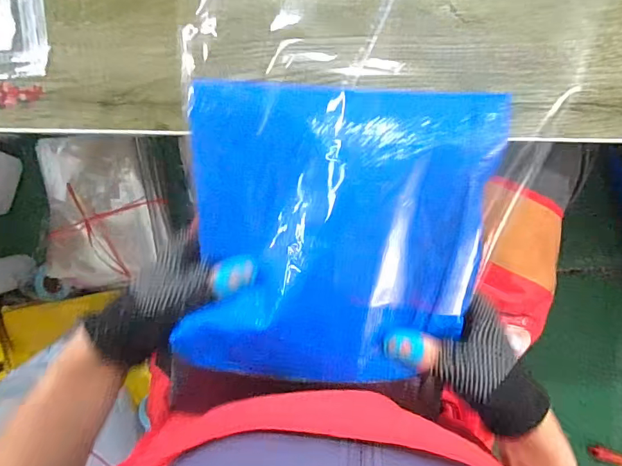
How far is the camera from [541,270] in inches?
17.14

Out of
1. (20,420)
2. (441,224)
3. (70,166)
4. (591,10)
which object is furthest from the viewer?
(70,166)

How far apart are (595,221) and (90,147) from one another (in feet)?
3.124

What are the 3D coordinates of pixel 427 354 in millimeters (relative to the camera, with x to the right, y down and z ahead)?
(80, 83, 293)

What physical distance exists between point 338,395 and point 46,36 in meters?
0.390

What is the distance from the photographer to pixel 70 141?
0.798 m

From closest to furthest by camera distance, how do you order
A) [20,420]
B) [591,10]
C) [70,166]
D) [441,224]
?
[441,224]
[20,420]
[591,10]
[70,166]

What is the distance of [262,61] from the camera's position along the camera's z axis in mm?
382

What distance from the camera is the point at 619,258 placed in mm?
792

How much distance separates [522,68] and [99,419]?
1.440 ft

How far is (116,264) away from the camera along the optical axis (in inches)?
32.45

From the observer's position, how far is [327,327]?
0.940ft

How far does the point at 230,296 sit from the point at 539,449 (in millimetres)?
243

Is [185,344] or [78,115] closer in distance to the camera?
[185,344]

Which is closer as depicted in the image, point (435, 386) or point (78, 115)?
point (435, 386)

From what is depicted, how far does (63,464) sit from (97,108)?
0.948 feet

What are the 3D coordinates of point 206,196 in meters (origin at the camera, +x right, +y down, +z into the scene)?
(-0.069, -0.024, 0.293)

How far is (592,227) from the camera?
814 mm

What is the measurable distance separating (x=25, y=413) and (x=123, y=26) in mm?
314

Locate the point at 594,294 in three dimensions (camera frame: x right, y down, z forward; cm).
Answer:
(55.6, 12.1, 82.5)

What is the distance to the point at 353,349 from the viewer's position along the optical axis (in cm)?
29.2

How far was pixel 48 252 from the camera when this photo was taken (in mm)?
836
